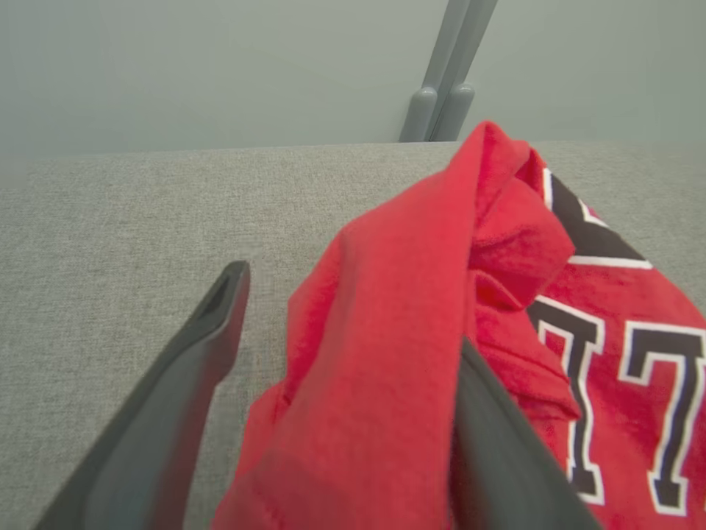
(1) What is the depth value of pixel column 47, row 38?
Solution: about 36.0 cm
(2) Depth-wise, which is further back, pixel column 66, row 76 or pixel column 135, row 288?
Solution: pixel column 66, row 76
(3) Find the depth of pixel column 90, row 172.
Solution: about 20.3 cm
